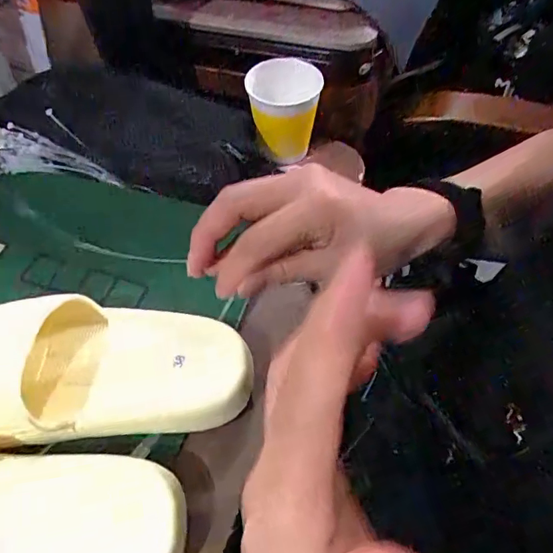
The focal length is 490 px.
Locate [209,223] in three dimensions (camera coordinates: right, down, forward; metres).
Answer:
(-0.039, -0.031, 0.281)

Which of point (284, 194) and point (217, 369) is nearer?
point (284, 194)

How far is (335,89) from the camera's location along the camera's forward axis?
0.474 m

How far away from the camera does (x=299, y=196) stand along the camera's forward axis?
27.6 cm

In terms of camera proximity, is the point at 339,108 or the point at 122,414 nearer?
the point at 122,414

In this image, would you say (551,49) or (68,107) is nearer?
(68,107)

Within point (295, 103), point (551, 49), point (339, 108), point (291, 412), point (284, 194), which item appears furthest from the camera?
point (551, 49)

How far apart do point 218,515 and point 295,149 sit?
1.107ft

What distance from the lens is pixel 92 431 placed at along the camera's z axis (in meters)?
0.326

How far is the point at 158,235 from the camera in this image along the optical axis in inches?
19.12

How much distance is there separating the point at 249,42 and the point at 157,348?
31.3cm

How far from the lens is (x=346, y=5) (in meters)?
0.462

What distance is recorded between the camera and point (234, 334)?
0.363 meters

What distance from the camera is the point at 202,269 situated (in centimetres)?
30.0

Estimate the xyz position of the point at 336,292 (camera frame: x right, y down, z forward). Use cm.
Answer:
(1.7, 0.4, 14.2)

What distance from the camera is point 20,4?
461mm

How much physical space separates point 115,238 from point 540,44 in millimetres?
684

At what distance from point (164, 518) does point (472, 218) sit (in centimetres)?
27.0

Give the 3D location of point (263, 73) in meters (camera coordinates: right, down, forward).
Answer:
(-0.013, -0.193, 0.457)

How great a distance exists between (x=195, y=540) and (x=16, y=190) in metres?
0.354

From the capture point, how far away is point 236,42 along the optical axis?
0.476 metres

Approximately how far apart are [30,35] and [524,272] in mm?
513

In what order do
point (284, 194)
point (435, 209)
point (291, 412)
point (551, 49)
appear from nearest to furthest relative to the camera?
point (291, 412), point (284, 194), point (435, 209), point (551, 49)
